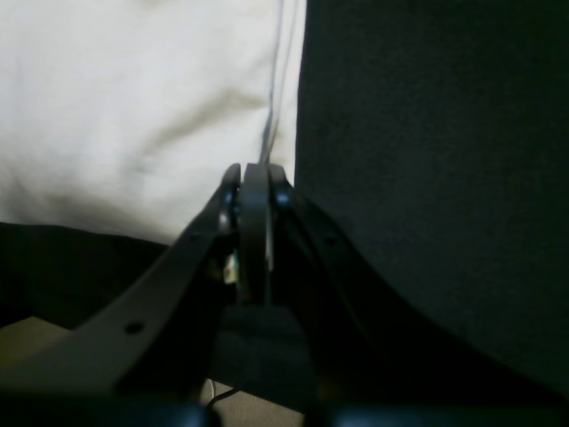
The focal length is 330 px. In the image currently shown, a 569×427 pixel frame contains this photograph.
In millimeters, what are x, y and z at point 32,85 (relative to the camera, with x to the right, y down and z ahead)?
(-159, -81, 193)

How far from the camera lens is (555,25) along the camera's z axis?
15.6 cm

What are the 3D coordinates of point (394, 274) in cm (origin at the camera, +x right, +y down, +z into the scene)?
(6.2, 3.5, 19.0)

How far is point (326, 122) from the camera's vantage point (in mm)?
182

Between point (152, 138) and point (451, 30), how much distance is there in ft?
0.54

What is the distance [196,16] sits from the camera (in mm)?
179

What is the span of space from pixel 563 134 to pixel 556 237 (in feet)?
0.17

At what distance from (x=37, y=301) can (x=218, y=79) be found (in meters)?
0.23

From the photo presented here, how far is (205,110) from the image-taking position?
7.15 inches

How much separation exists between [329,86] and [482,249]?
119 millimetres

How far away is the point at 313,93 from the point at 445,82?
6.5 cm

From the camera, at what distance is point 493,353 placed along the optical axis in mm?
187

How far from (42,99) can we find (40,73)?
18 mm

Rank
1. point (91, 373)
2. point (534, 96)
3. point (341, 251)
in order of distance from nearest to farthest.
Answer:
point (91, 373)
point (341, 251)
point (534, 96)

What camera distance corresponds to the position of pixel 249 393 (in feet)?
0.73

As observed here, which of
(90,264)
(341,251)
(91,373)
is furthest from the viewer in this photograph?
(90,264)

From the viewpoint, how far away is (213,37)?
0.585 ft

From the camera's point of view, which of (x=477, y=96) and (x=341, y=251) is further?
(x=477, y=96)

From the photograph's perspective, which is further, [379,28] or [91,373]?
[379,28]

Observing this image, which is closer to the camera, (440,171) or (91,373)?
(91,373)

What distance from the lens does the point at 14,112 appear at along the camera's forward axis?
0.20m

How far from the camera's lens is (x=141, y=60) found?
7.31 inches

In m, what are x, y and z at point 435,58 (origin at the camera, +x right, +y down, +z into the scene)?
(0.075, -0.077, 0.167)
